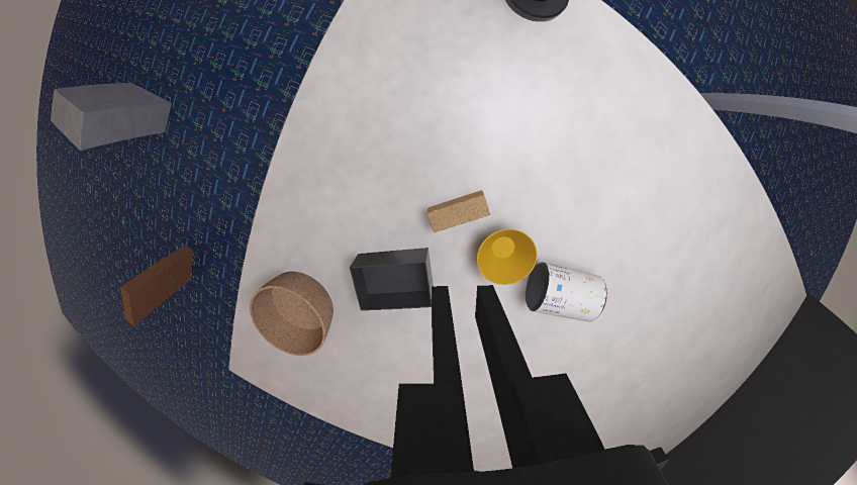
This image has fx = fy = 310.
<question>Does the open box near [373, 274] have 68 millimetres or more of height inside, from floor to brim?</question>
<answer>no</answer>
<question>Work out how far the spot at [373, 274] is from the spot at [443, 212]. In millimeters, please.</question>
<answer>157 millimetres</answer>
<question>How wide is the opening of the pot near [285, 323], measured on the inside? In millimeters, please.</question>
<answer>134 millimetres</answer>
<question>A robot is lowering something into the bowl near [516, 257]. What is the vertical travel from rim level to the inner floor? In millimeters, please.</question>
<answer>36 millimetres</answer>
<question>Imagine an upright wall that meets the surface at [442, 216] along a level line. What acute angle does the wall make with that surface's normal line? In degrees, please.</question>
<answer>0 deg</answer>
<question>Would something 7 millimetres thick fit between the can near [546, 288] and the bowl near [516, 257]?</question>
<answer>yes</answer>
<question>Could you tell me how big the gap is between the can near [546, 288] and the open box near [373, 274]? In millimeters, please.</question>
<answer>141 millimetres</answer>
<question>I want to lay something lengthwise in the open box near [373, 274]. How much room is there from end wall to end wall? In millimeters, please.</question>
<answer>106 millimetres</answer>
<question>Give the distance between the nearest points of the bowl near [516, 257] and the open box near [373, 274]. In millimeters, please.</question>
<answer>69 millimetres</answer>
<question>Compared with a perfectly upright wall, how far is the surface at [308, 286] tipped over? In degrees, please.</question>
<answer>7 deg</answer>
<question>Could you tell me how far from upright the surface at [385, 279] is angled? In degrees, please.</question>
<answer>90 deg</answer>
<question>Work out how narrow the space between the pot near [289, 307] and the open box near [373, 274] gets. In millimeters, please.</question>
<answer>62 millimetres</answer>
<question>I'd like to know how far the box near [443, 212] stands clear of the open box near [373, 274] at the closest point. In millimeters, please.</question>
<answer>35 millimetres</answer>
